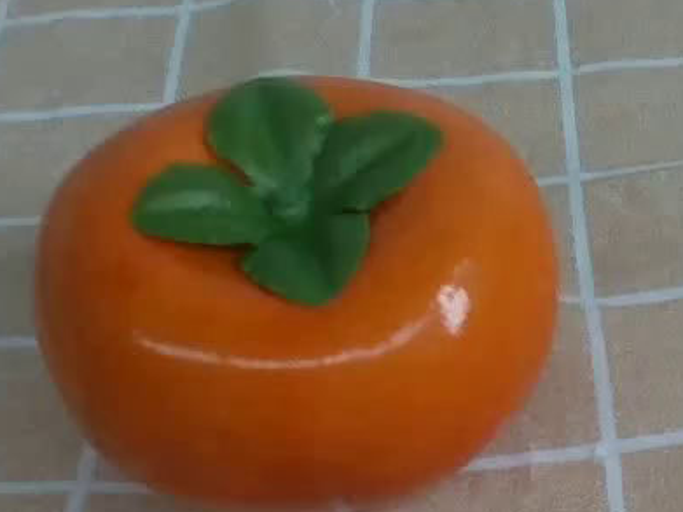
Input: 520 mm: is point column 358, row 420 farther than that from the camera? Answer yes or no.
Output: no
Input: Checking: how far is point column 451, row 86 from my camera right now in mm? Just the number.
Output: 370
Input: Is point column 669, row 16 in excess of 600 mm from the lens? Answer yes or no.
Output: no
Input: What is the depth value of point column 507, row 448 in mm? Just the number.
Output: 286
Input: Please compute the straight-line distance between point column 669, row 16 and point column 358, row 420. Measure in mm. Just the number.
Output: 175
Input: Who's closer to the camera, point column 224, row 276 or point column 650, row 310?
Output: point column 224, row 276
Input: Can you estimate how far point column 650, row 310 is from point column 273, row 119 in mm? Just the number.
Output: 86
Input: What's the spatial distance between point column 507, row 448 and point column 451, row 86 in mm? Just the number.
Output: 113
